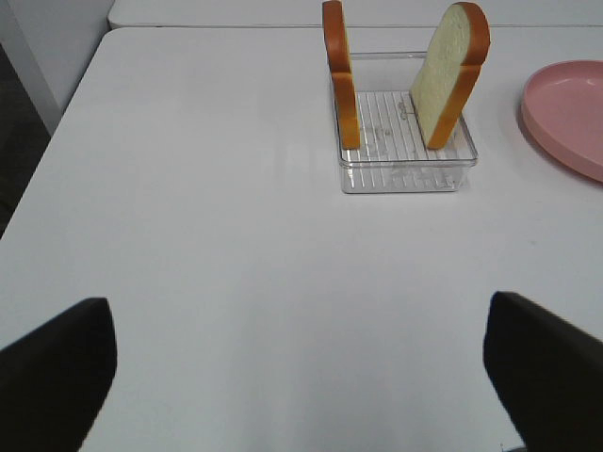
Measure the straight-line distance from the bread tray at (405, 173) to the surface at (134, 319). 0.280 metres
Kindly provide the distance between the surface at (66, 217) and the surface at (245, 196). 0.175 metres
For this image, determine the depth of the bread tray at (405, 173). 0.454 metres
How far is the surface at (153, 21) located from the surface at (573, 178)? 0.602 metres
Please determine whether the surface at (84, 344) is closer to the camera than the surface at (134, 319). yes
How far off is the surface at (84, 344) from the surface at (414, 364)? 0.308 metres
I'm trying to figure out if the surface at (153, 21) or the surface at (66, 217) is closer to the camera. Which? the surface at (66, 217)
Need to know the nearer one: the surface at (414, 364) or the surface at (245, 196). the surface at (414, 364)
